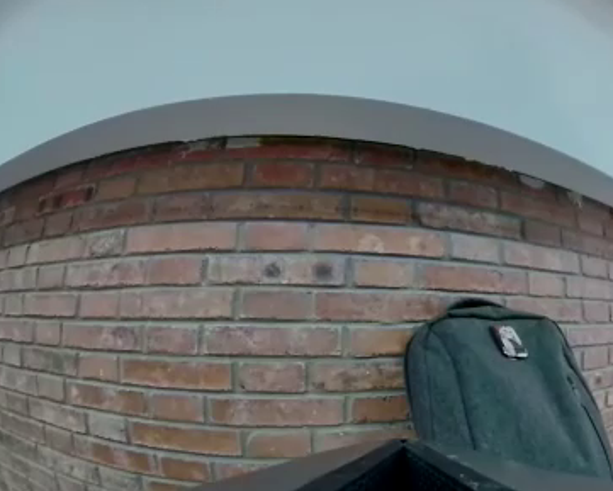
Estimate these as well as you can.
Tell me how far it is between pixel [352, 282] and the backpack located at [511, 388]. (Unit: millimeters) Approx. 288 mm.
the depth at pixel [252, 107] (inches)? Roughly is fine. Approx. 16 in.
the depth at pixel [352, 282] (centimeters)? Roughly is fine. Approx. 42 cm.
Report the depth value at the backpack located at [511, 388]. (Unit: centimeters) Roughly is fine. Approx. 19 cm.
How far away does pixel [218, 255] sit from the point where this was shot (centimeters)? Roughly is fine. Approx. 46 cm.
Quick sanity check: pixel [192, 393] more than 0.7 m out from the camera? No.
